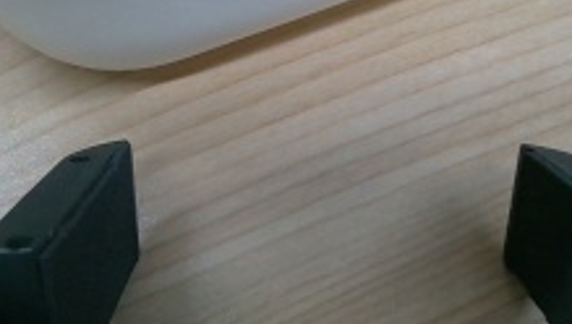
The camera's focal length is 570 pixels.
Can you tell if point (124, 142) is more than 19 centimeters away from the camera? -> No.
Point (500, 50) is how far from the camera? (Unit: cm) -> I'd say 13.1 centimeters.
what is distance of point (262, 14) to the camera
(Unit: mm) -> Somewhere near 115 millimeters.
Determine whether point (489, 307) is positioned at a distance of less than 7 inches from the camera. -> Yes.
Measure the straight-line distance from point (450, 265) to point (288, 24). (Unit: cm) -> About 6.4 centimeters.
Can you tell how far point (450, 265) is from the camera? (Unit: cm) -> Roughly 10.8 centimeters from the viewpoint.
